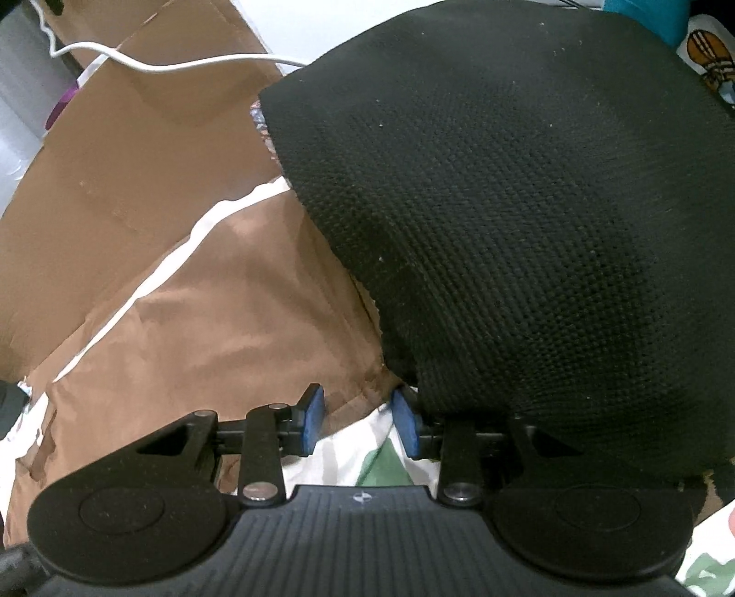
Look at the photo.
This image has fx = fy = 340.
**How much further from the lens than the surface at (x=375, y=147) is the surface at (x=104, y=304)? Report lengths in cm.**
29.2 centimetres

**distance camera the surface at (x=250, y=367)
Report lengths in cm.**
19.3 centimetres

**Which is nearer to the camera, would you say: the surface at (x=261, y=330) or the surface at (x=384, y=34)?**
the surface at (x=384, y=34)

**Tell me the distance between the camera and the surface at (x=157, y=210). Report lengths in cm.**
31.9 centimetres

**Give an estimate of the distance between the surface at (x=263, y=477) and the surface at (x=375, y=147). Report lengths in cm.**
9.5 centimetres

**I need to know: is the surface at (x=263, y=477) over 4 centimetres from the camera? Reply YES or NO.**
YES

